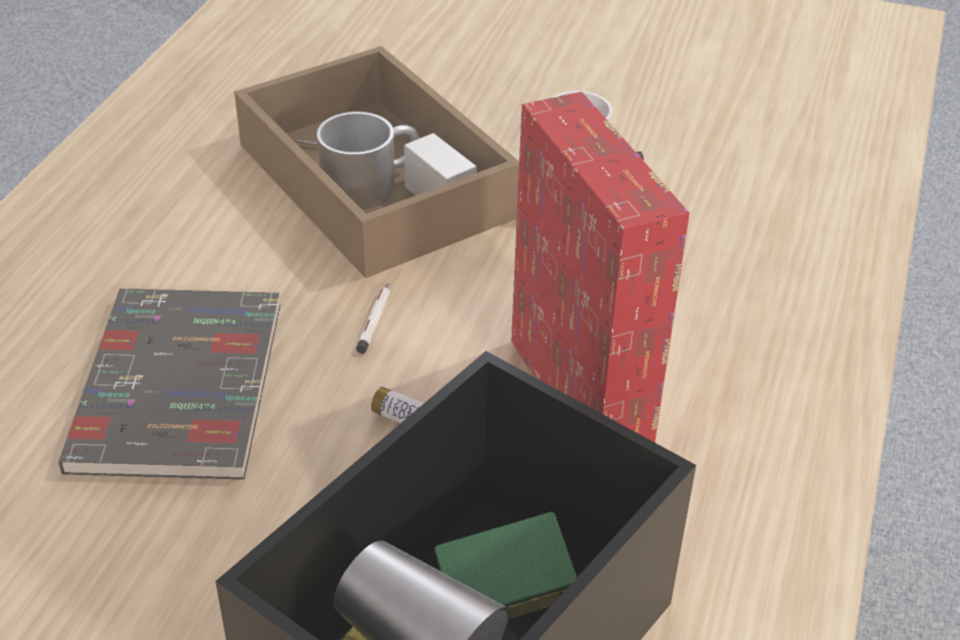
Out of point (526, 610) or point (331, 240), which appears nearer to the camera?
point (526, 610)

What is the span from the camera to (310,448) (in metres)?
1.23

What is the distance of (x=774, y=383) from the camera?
1.31m

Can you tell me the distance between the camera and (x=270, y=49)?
1778 mm

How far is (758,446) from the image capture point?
4.085ft

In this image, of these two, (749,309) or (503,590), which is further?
(749,309)

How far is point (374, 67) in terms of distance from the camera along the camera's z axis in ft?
5.39

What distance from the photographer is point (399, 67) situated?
1604 mm

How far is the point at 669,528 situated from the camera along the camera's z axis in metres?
1.01

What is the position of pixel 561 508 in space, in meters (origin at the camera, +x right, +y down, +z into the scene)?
(0.069, 0.159, 1.119)

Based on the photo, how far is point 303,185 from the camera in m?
1.48

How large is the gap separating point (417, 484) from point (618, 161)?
0.31 meters

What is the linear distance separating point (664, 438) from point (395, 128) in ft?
1.64

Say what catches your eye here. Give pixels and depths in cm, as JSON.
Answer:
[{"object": "mug", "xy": [361, 168], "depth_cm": 147.1}, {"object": "marker", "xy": [373, 320], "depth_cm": 135.4}]

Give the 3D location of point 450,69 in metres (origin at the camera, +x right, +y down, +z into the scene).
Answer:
(-0.039, -0.329, 1.747)

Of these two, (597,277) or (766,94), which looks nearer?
(597,277)

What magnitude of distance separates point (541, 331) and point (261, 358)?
0.28 meters

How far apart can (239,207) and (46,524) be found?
478 mm
